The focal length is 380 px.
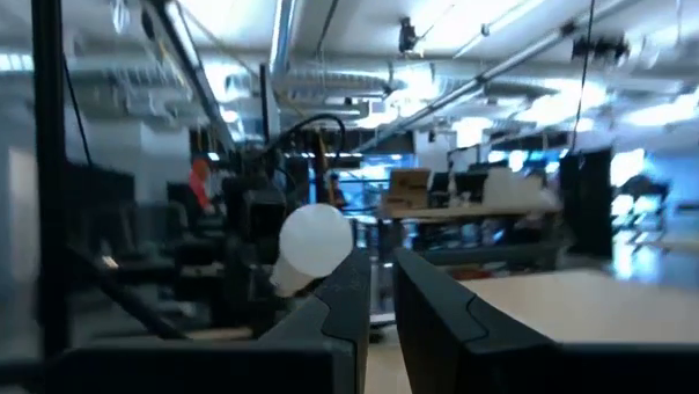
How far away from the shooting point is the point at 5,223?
3.610 metres

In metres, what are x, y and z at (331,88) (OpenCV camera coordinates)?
(-0.221, -1.313, 4.551)

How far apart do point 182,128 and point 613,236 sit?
5118 millimetres

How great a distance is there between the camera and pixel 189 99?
4885 millimetres

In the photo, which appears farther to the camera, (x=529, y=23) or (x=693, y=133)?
(x=693, y=133)

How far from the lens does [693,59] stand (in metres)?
4.049

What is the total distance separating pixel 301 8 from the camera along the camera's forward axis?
3.416m

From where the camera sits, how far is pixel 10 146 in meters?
3.691

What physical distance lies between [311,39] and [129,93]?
2.486 m

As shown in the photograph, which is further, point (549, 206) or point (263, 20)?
point (263, 20)

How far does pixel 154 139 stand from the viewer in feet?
15.483

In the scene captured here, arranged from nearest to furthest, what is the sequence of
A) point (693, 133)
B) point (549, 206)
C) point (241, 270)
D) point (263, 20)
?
1. point (241, 270)
2. point (549, 206)
3. point (263, 20)
4. point (693, 133)

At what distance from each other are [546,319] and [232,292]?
73.9 centimetres

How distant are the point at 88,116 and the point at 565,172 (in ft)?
18.187

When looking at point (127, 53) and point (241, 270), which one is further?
point (127, 53)

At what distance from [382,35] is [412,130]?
167.0 cm

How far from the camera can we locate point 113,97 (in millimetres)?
4592

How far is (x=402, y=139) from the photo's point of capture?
533.2 centimetres

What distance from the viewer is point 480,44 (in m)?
4.072

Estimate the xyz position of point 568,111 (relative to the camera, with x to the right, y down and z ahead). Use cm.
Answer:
(292.5, -113.6, 501.8)

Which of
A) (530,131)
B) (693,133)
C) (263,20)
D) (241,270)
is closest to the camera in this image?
(241,270)

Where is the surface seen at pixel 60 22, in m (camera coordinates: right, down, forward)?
(-0.519, -0.312, 0.657)

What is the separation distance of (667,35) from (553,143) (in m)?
1.590
